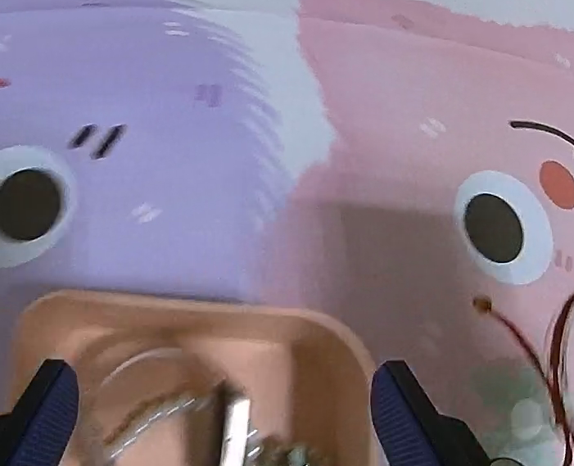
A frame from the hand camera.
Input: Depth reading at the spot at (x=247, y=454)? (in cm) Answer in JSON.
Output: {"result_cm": 19.1}
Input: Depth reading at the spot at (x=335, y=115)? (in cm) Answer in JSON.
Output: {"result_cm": 27.8}
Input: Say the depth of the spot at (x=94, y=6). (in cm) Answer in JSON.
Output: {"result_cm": 28.5}
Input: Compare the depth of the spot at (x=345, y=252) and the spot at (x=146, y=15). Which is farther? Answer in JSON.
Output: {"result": "spot at (x=146, y=15)"}
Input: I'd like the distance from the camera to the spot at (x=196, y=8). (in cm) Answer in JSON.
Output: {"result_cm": 29.7}
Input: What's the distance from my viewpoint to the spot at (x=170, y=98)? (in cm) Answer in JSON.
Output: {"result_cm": 26.4}
